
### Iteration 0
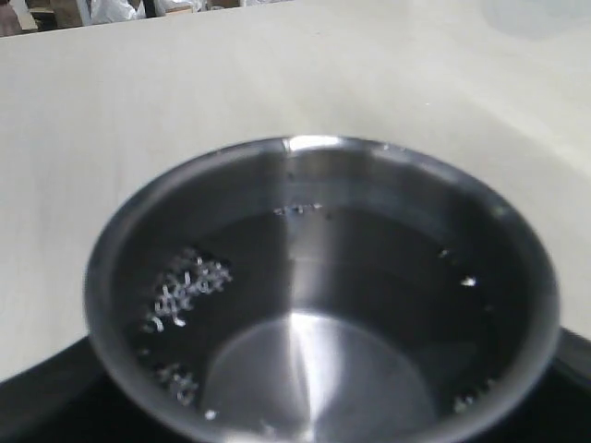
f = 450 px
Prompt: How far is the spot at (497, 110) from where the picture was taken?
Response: 0.290 meters

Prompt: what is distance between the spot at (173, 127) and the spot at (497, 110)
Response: 0.205 meters


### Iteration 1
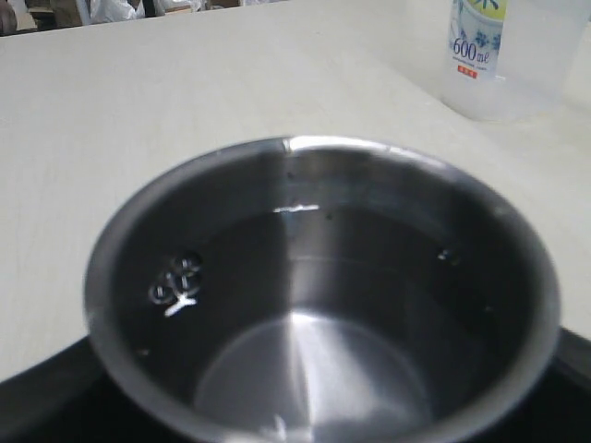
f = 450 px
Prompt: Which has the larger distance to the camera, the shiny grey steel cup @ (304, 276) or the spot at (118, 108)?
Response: the spot at (118, 108)

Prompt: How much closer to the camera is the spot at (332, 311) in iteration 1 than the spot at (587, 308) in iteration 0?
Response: 0.023 meters

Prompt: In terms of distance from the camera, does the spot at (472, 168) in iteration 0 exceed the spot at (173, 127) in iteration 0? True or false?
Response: false

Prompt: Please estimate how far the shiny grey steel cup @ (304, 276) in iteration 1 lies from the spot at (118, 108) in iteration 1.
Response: 0.229 meters

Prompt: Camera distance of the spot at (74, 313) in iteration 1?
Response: 0.170 meters

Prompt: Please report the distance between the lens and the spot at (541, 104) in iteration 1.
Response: 0.284 meters

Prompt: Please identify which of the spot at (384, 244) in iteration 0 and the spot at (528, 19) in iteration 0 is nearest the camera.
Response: the spot at (384, 244) in iteration 0

